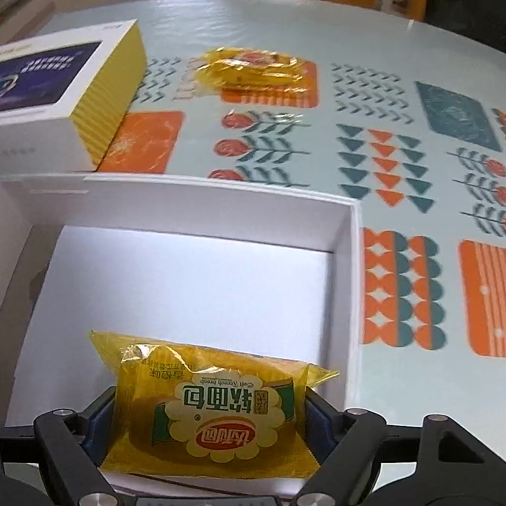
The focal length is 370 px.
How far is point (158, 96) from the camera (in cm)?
35.1
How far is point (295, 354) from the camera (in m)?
0.230
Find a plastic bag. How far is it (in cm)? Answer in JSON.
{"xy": [232, 69], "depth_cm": 31.6}
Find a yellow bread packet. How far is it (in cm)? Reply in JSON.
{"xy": [193, 410], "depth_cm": 11.8}
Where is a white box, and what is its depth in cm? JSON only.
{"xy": [243, 218], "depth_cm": 23.7}
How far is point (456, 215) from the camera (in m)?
0.270
